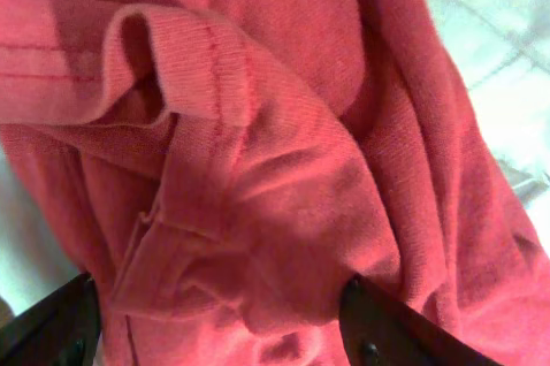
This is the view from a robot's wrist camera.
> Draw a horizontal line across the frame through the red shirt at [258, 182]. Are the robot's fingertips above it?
No.
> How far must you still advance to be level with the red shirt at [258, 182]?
0.006 metres.
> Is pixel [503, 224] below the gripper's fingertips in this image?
No.
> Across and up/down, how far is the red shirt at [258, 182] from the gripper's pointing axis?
Right by 0.009 metres, then up by 0.029 metres.
